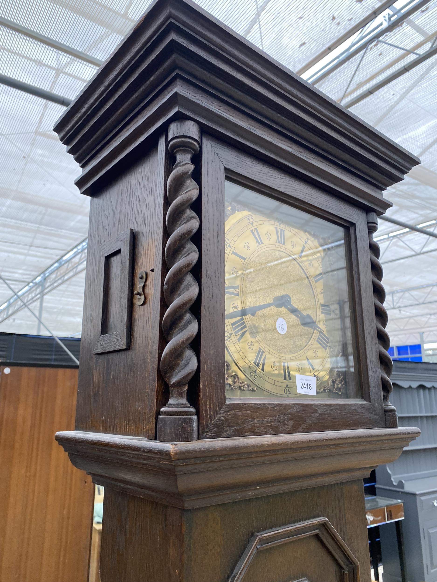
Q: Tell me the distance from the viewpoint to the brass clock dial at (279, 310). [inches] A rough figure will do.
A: About 33 in
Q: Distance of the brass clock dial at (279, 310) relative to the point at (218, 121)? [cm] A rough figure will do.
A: About 26 cm
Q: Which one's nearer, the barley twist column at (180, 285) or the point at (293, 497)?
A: The barley twist column at (180, 285)
